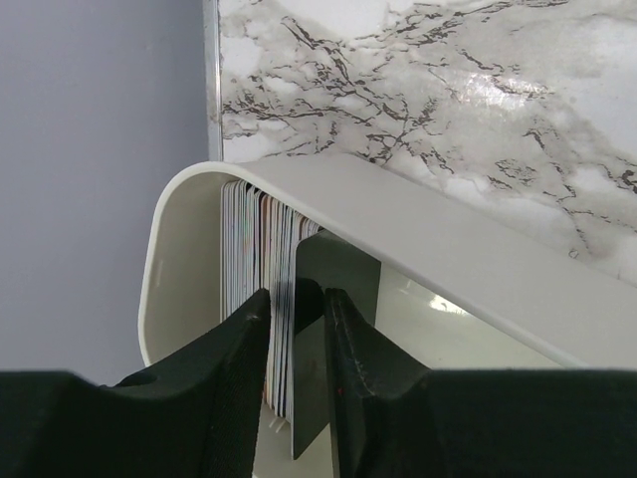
Of the point at 183,22 and the point at 214,361, the more distant from the viewpoint is the point at 183,22.
The scene depth at the point at 79,102 is 0.202 m.
The direct distance between the point at 48,122 and the point at 503,60 works out to 0.191 m.
The point at 48,122 is at a depth of 0.192 m.
distance from the point at 79,102 to the point at 413,104 is roughly 0.154 m
The range from the camera to the point at 139,97 is 0.229 m.
